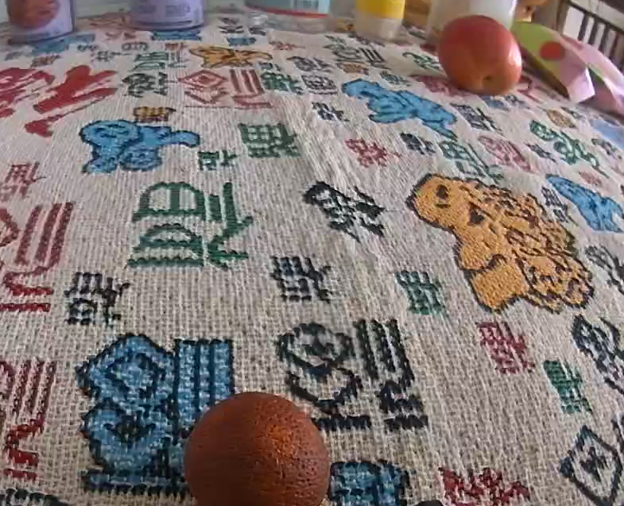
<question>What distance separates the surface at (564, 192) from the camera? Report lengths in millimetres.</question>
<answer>269 mm.</answer>
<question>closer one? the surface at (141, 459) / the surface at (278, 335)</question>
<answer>The surface at (141, 459).</answer>
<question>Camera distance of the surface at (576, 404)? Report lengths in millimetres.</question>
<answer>150 mm.</answer>
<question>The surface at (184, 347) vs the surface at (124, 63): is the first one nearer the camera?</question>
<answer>Yes.</answer>
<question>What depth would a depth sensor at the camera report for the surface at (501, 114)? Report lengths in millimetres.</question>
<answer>351 mm.</answer>
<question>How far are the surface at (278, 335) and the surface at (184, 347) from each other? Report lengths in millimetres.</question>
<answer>29 mm.</answer>
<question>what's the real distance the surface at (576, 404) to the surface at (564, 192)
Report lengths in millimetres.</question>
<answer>160 mm.</answer>
